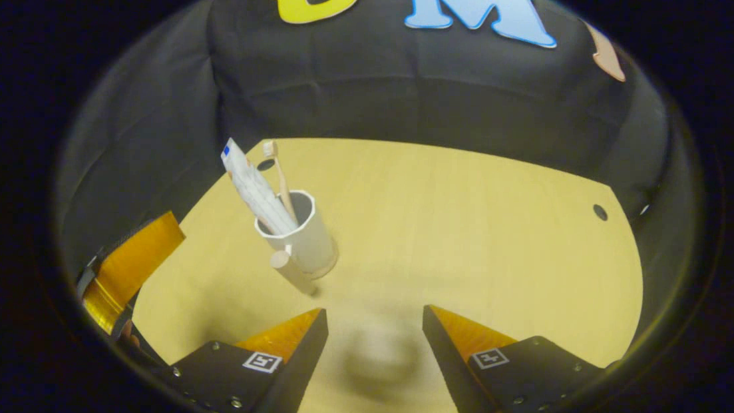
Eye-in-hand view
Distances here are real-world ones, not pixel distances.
Q: How far are pixel (x=314, y=96) and pixel (x=209, y=214) from each other? Round it.
A: 47 cm
Q: i need the depth for pixel (x=518, y=338)
Round it.
A: 17 cm
Q: Of pixel (x=314, y=96) and pixel (x=450, y=274), which one is farther from the camera?
A: pixel (x=314, y=96)
Q: How far away from the viewer does pixel (x=320, y=82) sit? Round it.
A: 51 cm
Q: what's the gap in depth from pixel (x=209, y=214) to pixel (x=443, y=130)
Round it.
A: 8 cm
Q: Estimate the true distance between pixel (x=320, y=82) and pixel (x=450, y=274). Round it.
A: 62 cm
Q: What's the range from the camera to pixel (x=543, y=310)? Round it.
A: 19 cm
Q: Tell me the distance between pixel (x=443, y=130) and pixel (x=518, y=338). Round it.
A: 53 cm
